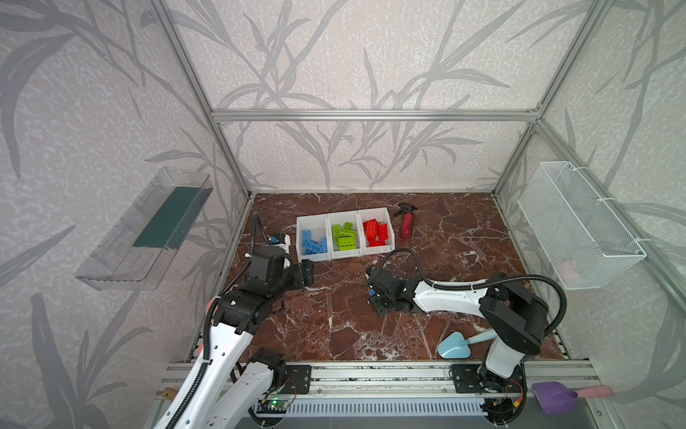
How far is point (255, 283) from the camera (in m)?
0.53
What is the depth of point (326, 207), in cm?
118.1
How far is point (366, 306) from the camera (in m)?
0.89
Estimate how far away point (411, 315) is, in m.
0.87
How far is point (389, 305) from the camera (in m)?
0.74
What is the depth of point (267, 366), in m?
0.64
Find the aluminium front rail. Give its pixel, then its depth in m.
(427, 386), 0.743 m
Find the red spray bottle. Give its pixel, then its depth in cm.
(407, 220), 107.7 cm
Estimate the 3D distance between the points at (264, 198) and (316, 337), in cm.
67.8
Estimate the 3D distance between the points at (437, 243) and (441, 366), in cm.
43.7
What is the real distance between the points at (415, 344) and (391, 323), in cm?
9.5
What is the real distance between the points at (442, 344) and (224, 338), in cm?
63.0
